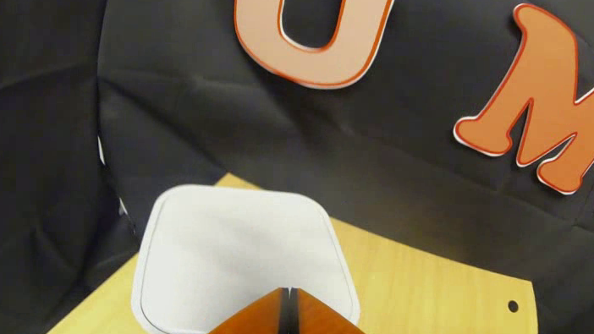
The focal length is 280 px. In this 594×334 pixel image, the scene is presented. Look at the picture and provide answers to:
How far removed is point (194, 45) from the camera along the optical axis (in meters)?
0.48

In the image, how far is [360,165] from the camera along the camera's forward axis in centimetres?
55.9

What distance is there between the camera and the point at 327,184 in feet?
2.12

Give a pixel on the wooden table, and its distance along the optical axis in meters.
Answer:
[439, 292], 0.587 meters

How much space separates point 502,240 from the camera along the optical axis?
531 mm

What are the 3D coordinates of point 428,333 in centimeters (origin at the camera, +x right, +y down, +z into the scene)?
(32.2, 45.6, 47.7)

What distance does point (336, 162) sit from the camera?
58.5cm

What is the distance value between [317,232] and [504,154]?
0.40 metres

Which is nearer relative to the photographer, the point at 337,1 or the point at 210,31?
the point at 337,1

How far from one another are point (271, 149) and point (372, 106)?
0.29 m

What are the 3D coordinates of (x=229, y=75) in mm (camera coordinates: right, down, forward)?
(-139, -217, 524)

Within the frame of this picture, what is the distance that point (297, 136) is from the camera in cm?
58.7

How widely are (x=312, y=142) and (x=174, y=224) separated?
0.38 meters

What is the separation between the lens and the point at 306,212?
1.108 ft

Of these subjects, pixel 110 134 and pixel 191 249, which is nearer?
pixel 191 249

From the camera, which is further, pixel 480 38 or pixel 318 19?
pixel 318 19

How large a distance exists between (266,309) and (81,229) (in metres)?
0.83

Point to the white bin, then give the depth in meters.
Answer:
[240,254], 0.256 meters

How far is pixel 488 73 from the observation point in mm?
333
